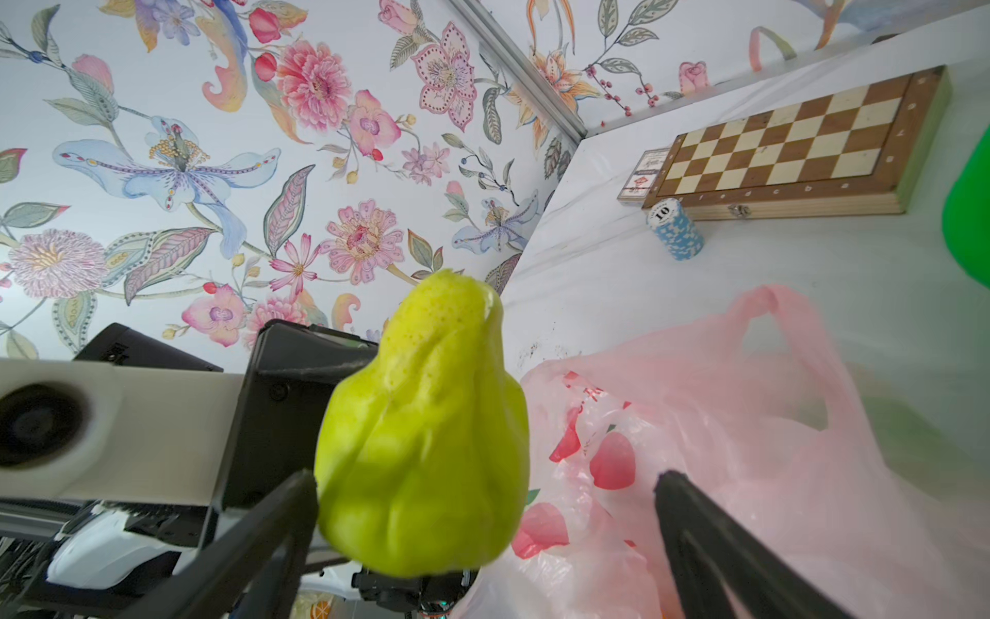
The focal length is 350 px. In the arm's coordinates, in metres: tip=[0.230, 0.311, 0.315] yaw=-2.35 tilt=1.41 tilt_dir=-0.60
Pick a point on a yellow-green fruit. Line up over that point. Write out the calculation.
Yellow-green fruit: at (424, 433)
Where the gripper would land: (478, 490)
Offset right in the image ≈ 0.003 m
Offset up in the image ≈ 0.007 m
Image right, in the arm's axes = (cos(yaw), sin(yaw)) = (cos(-2.35), sin(-2.35)) = (-0.703, -0.711)
Image up, in the arm's axes = (-sin(yaw), cos(yaw)) = (0.711, -0.703)
Move = offset right × image right + offset up × image up = 0.003 × (-0.703, -0.711) + 0.007 × (0.711, -0.703) = (0.003, -0.007) m
Goal = tip + move = (0.230, 0.311) + (0.003, -0.007) = (0.233, 0.304) m
Distance to move = √(0.003² + (-0.007)²) = 0.008 m
Lined up already (within 0.02 m)? 0.008 < 0.02, so yes
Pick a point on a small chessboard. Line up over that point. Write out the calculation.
Small chessboard: at (823, 156)
Where the gripper would land: (478, 490)
Offset right in the image ≈ 0.205 m
Offset up in the image ≈ 0.289 m
Image right, in the arm's axes = (cos(yaw), sin(yaw)) = (cos(-2.35), sin(-2.35)) = (-0.703, -0.711)
Image up, in the arm's axes = (-sin(yaw), cos(yaw)) = (0.711, -0.703)
Move = offset right × image right + offset up × image up = 0.205 × (-0.703, -0.711) + 0.289 × (0.711, -0.703) = (0.061, -0.349) m
Goal = tip + move = (0.230, 0.311) + (0.061, -0.349) = (0.291, -0.038) m
Distance to move = √(0.061² + (-0.349)²) = 0.354 m
Lined up already (within 0.02 m)? 0.354 ≥ 0.02, so no
